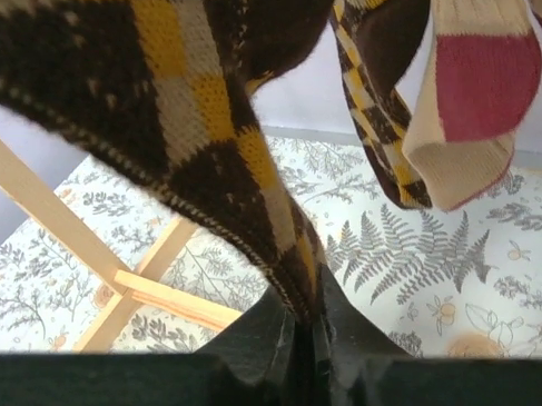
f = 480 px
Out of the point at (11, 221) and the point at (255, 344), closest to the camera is the point at (255, 344).
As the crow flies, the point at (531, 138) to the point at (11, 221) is 67 centimetres.
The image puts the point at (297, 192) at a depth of 49 centimetres.
